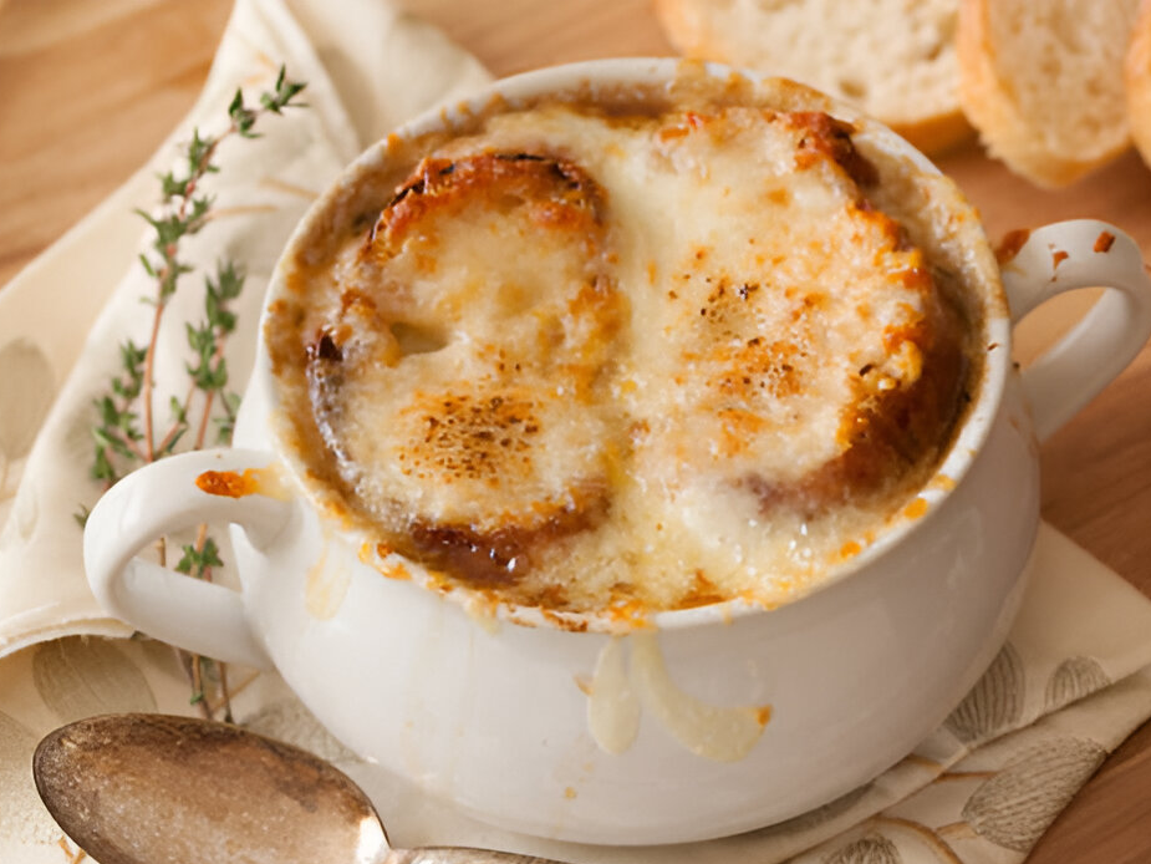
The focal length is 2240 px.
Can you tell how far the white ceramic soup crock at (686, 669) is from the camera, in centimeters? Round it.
31 centimeters
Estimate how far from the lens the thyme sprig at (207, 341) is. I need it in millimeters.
397 millimeters
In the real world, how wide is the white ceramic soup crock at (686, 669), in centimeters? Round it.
11 centimeters
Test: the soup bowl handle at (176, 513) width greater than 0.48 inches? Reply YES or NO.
YES
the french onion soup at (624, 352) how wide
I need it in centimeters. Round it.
10 centimeters
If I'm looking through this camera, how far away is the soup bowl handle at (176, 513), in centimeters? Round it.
32 centimeters
